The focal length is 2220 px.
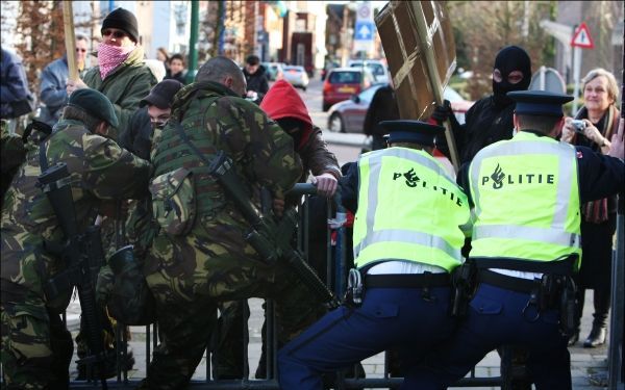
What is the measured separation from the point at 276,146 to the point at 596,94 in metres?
5.50

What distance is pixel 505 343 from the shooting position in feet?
31.5

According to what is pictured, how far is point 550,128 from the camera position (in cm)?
1014

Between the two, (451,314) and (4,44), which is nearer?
(451,314)

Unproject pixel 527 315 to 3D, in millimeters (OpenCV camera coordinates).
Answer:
(921, 518, 9499)

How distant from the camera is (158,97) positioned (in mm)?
13010

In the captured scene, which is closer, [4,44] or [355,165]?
[355,165]

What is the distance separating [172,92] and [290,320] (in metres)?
2.15

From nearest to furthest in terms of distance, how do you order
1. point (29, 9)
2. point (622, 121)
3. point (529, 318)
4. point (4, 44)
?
point (529, 318)
point (622, 121)
point (29, 9)
point (4, 44)

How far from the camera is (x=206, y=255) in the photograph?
34.5 feet

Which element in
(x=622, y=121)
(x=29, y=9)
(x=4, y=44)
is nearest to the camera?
(x=622, y=121)

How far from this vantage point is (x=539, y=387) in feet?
33.9

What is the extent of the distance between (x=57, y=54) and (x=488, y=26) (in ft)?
138

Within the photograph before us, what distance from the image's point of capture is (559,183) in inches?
383

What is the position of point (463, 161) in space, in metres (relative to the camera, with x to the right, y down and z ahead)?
(0.91, -0.20, 13.42)

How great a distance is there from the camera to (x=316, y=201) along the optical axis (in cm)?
1217

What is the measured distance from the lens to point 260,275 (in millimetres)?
10801

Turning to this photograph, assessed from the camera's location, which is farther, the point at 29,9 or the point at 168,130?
the point at 29,9

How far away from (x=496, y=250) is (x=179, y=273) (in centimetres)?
168

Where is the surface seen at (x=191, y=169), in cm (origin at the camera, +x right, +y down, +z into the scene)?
(-58, -12, 1058)

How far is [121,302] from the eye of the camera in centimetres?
1084

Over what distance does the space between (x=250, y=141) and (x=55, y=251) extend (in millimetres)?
1113

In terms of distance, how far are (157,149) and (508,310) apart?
234cm
